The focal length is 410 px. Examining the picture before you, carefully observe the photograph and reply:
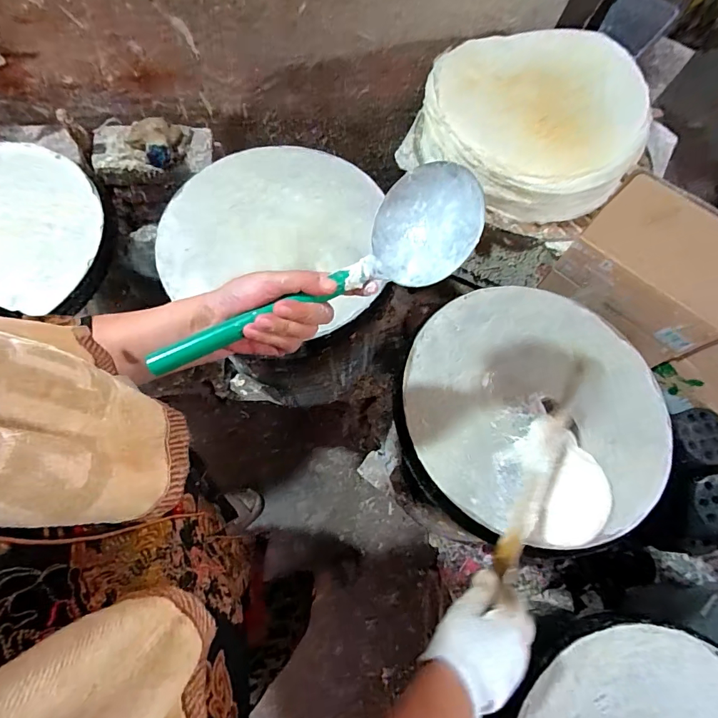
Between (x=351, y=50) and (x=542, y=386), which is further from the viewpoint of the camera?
(x=351, y=50)

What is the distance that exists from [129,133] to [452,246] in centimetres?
81.9

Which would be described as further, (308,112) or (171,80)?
(308,112)

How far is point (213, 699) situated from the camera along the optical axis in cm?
25.1

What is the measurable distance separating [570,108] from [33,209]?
91.5cm

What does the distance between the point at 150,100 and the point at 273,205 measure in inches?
21.28

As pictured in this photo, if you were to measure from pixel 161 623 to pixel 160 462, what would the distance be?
0.309 ft

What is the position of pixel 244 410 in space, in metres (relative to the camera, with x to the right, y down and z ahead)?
(-0.357, 0.161, 1.297)

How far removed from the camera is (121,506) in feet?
0.73

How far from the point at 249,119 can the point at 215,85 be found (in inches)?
4.35

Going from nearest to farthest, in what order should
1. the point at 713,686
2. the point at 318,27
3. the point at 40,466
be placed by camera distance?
the point at 40,466, the point at 713,686, the point at 318,27

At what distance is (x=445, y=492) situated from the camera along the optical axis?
0.53 meters

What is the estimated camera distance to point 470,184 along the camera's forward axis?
0.35 m

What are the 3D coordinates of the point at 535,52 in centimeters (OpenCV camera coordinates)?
(34.4, -59.7, 80.9)

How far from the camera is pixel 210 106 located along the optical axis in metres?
0.96

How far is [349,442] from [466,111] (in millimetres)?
933

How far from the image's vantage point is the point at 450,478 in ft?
1.73

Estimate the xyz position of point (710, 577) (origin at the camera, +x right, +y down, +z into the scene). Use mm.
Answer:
(1043, 649, 1232)

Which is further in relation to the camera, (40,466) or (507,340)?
(507,340)

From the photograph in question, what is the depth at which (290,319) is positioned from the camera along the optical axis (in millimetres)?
340

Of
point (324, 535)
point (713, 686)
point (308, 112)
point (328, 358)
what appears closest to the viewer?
point (713, 686)

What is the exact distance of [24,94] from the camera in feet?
2.87

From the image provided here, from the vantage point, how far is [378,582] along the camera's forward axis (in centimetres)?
114.4
